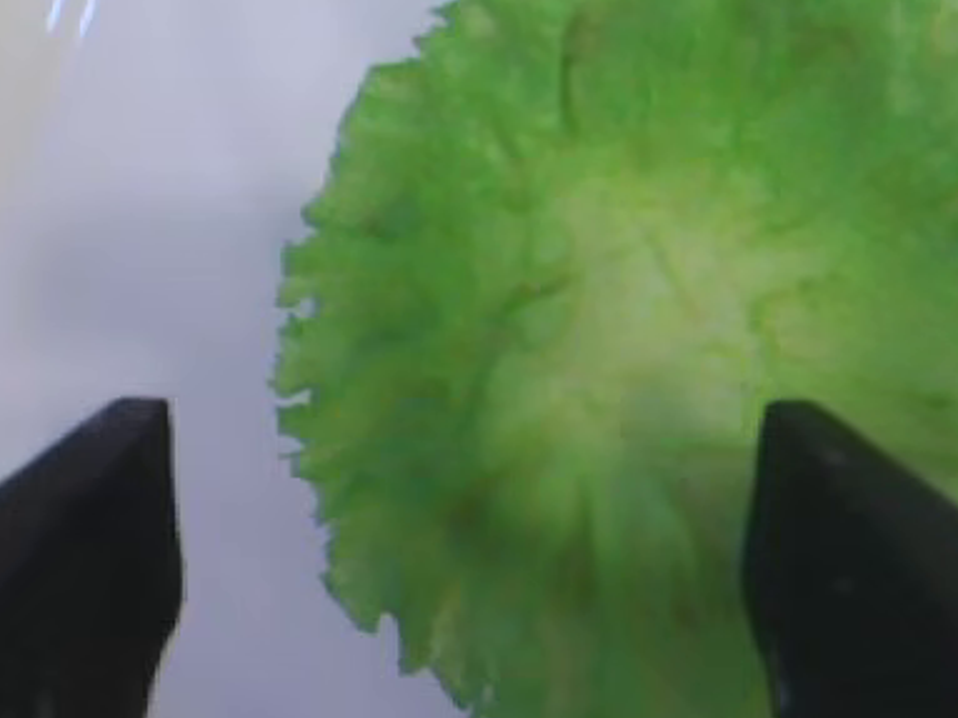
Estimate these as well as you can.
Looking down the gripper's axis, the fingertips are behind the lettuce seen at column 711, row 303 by 45 millimeters.
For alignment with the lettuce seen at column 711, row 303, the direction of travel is right.
